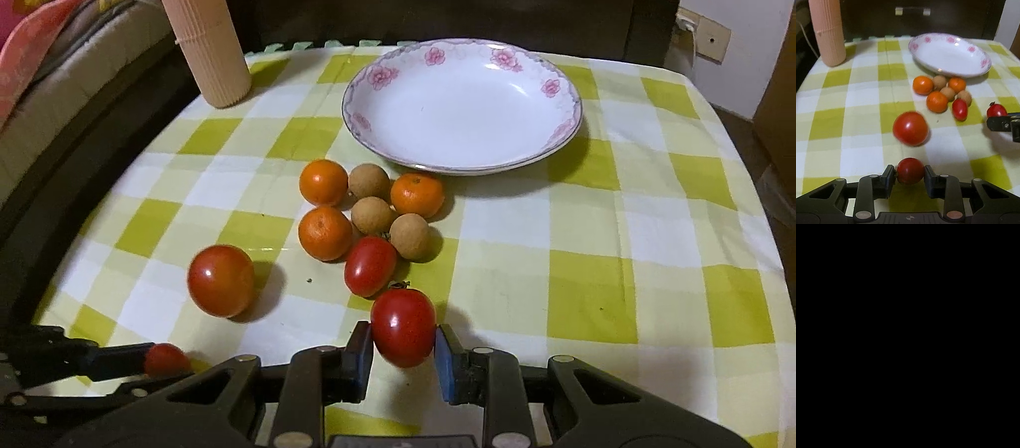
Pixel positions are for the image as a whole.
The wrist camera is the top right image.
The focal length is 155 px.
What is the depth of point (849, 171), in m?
0.17
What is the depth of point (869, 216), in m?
0.06
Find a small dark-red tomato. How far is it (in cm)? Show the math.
Pixel: (910, 170)
Endpoints: (910, 157), (911, 184)
Span in the image = √((911 − 910)² + (184 − 157)²) = 27 px
Physical span ≈ 2.6 cm
Distance = focal length × physical span / span in the image = 155 × 2.6 / 27 = 14.9 cm
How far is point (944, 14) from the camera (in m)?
0.32
